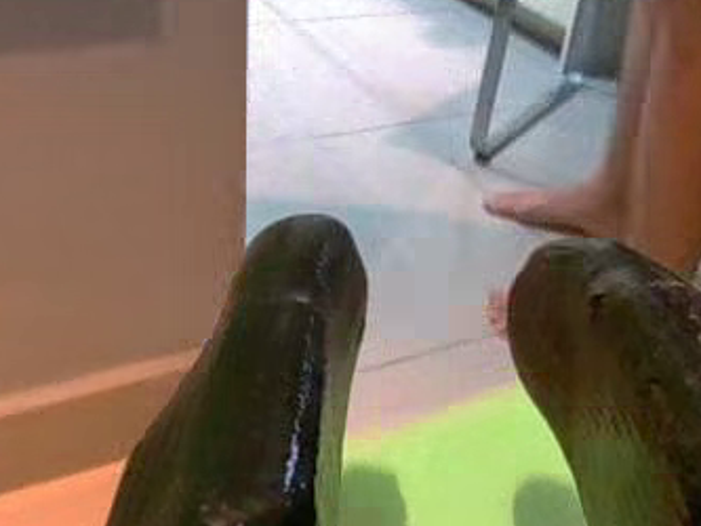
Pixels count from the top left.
**Out of the spot at pixel column 643, row 392 and the spot at pixel column 481, row 238, which one is the farther away? Tell me briefly.**
Looks like the spot at pixel column 481, row 238.

**Out of the spot at pixel column 226, row 346 and the spot at pixel column 438, row 350, which one is the farther away? Tell me briefly.**
Looks like the spot at pixel column 438, row 350.

**Out of the spot at pixel column 497, row 171 and the spot at pixel column 426, row 325, which one is the farther away? Tell me briefly.**
Looks like the spot at pixel column 497, row 171.

**Distance from the spot at pixel column 497, row 171 to the spot at pixel column 438, row 350? In m, please. Tell me briefly.**
About 0.418 m, straight-line.

**Less than 2.7 m from the camera: is that where the spot at pixel column 487, row 76 is?**
Yep.

**For the log: distance between the spot at pixel column 426, row 325 and the spot at pixel column 226, row 346? In m, please. Tell me briefly.**
They're about 0.904 m apart.

